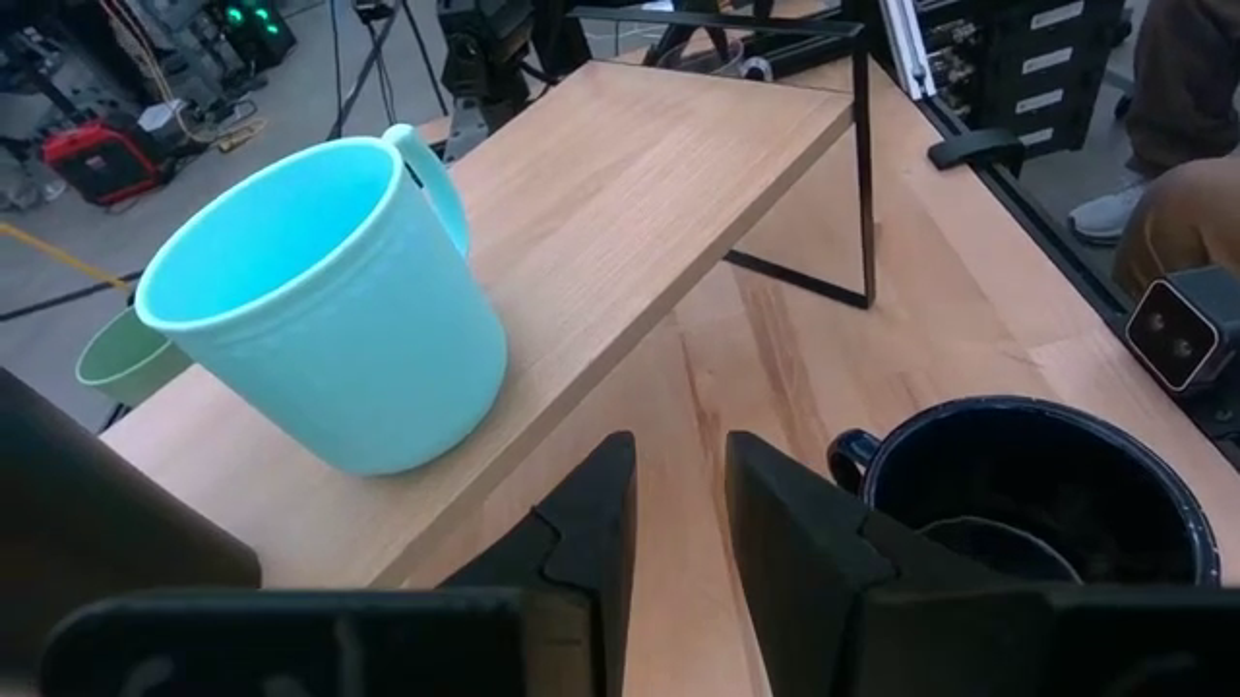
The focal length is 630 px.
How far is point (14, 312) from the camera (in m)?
3.112
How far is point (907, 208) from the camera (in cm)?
45.2
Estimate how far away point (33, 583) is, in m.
0.154
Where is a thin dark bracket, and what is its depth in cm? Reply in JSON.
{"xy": [820, 30], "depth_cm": 28.0}
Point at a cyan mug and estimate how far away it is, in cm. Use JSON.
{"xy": [312, 291], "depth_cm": 15.9}
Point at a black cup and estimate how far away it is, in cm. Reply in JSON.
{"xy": [1010, 465], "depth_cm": 25.8}
